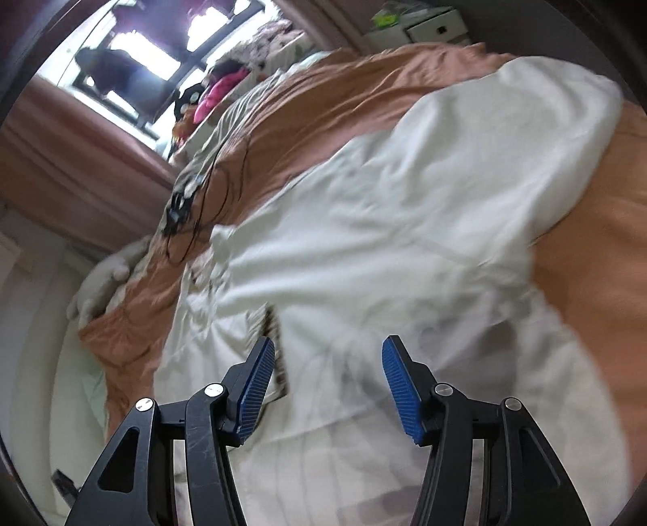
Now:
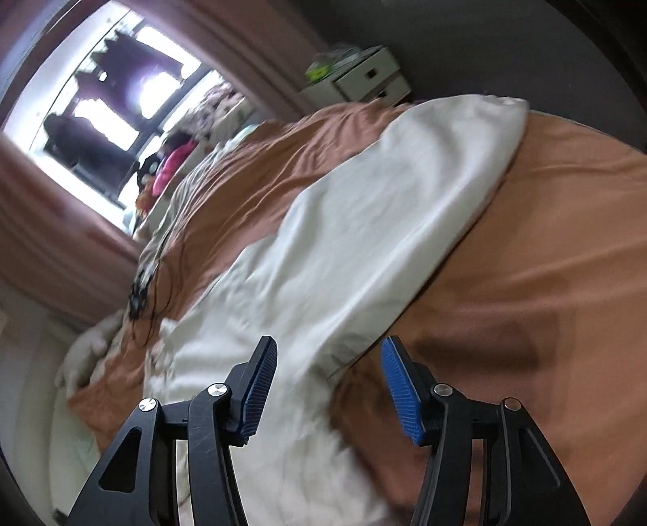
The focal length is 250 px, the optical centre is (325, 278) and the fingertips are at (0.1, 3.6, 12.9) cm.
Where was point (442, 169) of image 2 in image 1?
[569, 107]
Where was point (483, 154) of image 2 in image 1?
[599, 107]
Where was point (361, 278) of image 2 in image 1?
[529, 165]
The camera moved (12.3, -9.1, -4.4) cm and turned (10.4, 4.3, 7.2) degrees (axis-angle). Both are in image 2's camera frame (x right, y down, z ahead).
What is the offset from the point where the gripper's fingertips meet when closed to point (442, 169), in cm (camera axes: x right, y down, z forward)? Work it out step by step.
In image 1: (569, 107)
Lens distortion: too large to triangulate
Depth by eye ~ 21.6 cm
Right of the camera ~ 11.9 cm
Down from the camera ~ -11.1 cm
From the fingertips = (right, down, depth) - fingertips = (11.9, -11.1, 21.6) - (0.1, 3.6, 12.9) = (11.8, -14.7, 8.7) cm
If I closed now, would that point be between the fingertips? no
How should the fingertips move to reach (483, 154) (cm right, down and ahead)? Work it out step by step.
In image 1: (599, 107)
Lens distortion: too large to triangulate
Depth by eye ~ 18.7 cm
Right of the camera ~ 15.7 cm
Down from the camera ~ -12.3 cm
From the fingertips = (right, down, depth) - fingertips = (15.7, -12.3, 18.7) - (0.1, 3.6, 12.9) = (15.6, -15.9, 5.8) cm
If I closed now, would that point be between the fingertips? no
